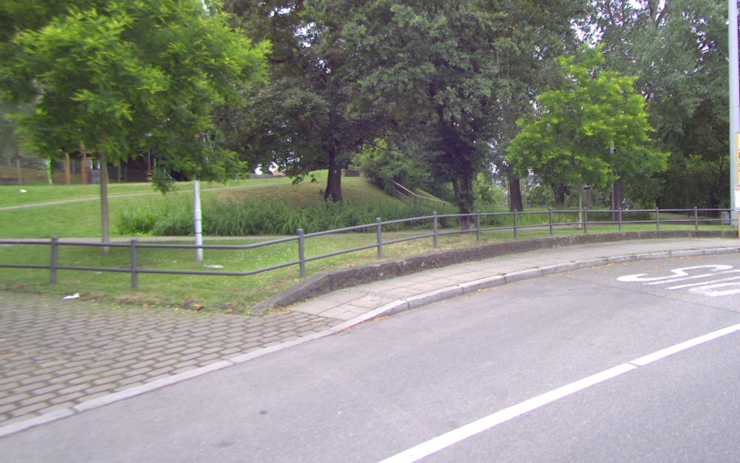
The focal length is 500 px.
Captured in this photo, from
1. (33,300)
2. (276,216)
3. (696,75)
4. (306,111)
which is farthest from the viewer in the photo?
(696,75)

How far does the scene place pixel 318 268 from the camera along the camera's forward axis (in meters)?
8.10

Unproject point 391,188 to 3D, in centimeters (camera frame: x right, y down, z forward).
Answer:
(151, -278, 3389)

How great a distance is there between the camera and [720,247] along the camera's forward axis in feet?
41.7

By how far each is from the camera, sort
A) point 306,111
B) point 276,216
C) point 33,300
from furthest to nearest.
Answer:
point 306,111
point 276,216
point 33,300

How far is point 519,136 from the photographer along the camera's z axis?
1919 centimetres

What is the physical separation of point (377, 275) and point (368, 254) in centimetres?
135

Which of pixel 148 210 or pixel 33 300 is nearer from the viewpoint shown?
pixel 33 300

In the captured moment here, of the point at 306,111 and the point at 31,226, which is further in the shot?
the point at 306,111

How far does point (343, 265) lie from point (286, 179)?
2634 centimetres

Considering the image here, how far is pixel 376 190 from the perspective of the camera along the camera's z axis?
3353 centimetres

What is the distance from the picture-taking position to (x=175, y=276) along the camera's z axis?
8172 mm

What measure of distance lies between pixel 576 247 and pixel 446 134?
4209 millimetres

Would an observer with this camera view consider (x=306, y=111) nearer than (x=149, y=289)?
No

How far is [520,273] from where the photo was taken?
8838 millimetres

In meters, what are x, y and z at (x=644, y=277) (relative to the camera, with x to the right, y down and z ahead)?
(5.02, 0.81, 8.95)

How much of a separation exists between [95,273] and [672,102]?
27071 millimetres

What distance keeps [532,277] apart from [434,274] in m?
1.89

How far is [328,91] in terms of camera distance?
67.9ft

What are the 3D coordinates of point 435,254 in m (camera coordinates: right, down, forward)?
(1.23, 0.40, 9.34)

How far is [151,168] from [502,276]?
749 cm

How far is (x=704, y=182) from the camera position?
46.7 m

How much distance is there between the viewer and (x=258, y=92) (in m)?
18.1
